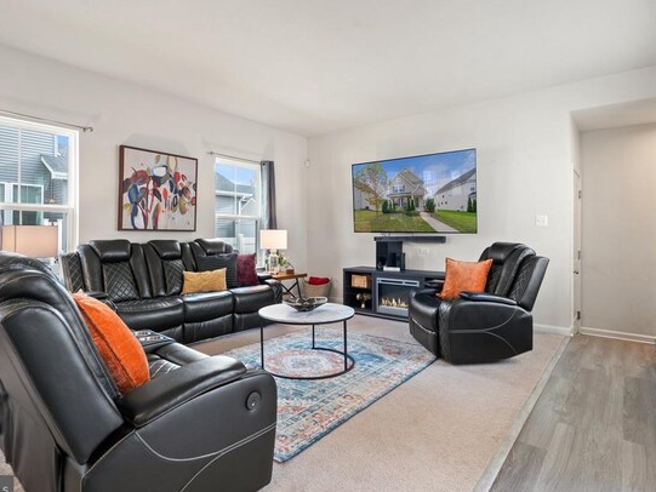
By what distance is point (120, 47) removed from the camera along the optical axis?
3.39 m

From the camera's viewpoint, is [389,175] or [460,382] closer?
[460,382]

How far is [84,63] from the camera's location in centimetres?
372

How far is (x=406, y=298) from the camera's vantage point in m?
5.05

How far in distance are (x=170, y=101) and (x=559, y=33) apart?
12.9ft

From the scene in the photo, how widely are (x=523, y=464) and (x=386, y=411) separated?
77 centimetres

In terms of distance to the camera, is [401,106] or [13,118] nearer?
[13,118]

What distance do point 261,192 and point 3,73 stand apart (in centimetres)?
310

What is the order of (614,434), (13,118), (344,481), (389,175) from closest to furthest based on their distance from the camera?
1. (344,481)
2. (614,434)
3. (13,118)
4. (389,175)

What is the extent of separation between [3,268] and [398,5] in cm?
282

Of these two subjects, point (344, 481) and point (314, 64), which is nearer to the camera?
point (344, 481)

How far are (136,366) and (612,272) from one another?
504cm

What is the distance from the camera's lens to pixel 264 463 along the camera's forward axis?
1.62 m

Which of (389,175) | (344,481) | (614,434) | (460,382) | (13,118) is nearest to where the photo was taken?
(344,481)

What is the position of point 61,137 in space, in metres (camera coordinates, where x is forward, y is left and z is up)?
(3.86, 2.63, 1.07)

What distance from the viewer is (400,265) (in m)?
5.25

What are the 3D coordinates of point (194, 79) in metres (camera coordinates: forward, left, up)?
(4.09, 1.39, 1.73)

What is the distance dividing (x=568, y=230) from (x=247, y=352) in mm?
3536

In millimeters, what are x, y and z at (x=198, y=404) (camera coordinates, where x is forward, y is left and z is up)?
(1325, 435, -529)

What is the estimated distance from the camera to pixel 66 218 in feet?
12.7

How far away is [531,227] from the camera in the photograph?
179 inches

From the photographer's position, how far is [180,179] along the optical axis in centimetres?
468

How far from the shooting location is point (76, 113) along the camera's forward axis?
3835 mm
